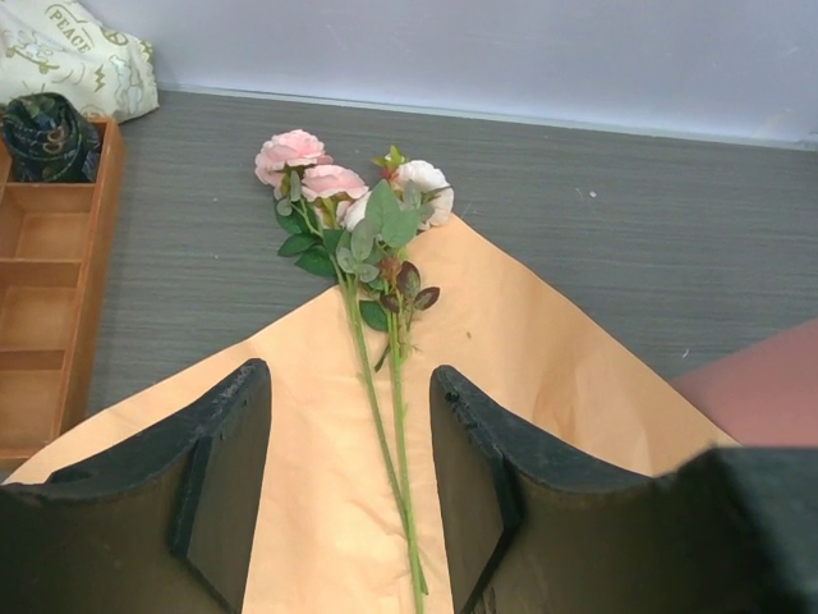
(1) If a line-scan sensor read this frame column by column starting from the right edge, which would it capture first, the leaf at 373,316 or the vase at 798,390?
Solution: the vase
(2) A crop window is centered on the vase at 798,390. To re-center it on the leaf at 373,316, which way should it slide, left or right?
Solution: left
